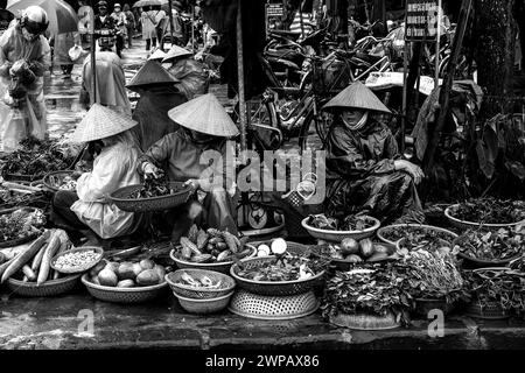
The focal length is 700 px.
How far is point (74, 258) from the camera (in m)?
4.670
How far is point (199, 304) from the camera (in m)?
4.301
